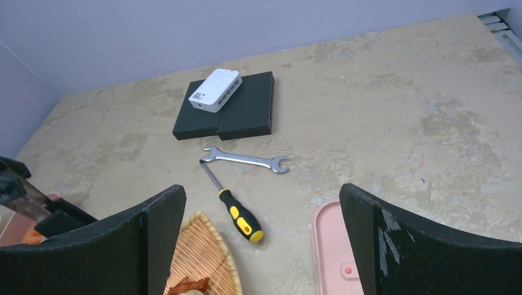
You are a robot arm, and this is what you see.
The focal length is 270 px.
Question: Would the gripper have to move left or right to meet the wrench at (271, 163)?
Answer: Right

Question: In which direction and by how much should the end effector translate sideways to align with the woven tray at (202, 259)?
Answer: Left by 3.4 inches

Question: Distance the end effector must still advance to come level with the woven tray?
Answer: 2.4 inches

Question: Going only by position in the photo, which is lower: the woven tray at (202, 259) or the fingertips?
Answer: The woven tray at (202, 259)

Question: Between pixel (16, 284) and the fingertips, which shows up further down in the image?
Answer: Pixel (16, 284)

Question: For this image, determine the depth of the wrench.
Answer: 17.6 inches

